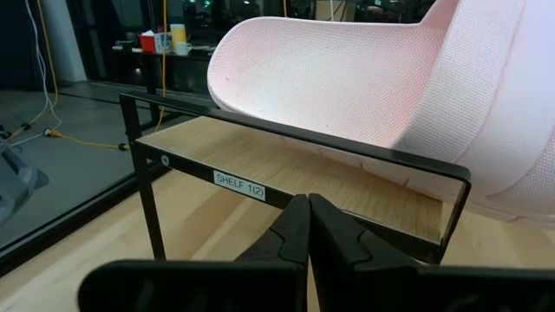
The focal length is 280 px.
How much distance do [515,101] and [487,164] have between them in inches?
1.01

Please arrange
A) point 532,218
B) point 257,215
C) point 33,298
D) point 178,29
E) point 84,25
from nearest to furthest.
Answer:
point 532,218 < point 33,298 < point 257,215 < point 178,29 < point 84,25

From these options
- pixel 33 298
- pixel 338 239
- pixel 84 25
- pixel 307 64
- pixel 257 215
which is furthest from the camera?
pixel 84 25

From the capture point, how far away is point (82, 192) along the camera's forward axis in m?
1.809

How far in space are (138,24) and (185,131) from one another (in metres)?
4.449

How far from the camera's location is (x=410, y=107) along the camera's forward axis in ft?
0.532

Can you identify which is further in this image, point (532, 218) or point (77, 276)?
point (77, 276)

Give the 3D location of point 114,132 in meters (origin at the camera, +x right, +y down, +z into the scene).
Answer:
(-1.642, -0.266, 2.773)

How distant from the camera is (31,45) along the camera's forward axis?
334.6 centimetres

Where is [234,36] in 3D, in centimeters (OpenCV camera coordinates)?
(-3.1, -8.3, 19.0)

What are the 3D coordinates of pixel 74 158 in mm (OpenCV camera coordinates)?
(-1657, -5, 2236)

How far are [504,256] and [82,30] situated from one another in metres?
5.301

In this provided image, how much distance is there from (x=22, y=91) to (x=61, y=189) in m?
2.883

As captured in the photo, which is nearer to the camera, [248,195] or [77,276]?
[248,195]

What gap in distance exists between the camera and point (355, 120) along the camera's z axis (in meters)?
0.172

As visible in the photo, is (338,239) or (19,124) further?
(19,124)

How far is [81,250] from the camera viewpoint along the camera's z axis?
0.990 feet

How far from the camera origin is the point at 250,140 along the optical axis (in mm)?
203

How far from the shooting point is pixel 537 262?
30.6 centimetres

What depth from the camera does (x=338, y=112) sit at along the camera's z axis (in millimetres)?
177

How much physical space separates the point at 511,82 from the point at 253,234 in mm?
286

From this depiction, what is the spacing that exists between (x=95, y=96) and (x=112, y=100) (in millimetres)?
365

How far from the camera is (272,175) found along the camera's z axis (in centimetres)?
16.4
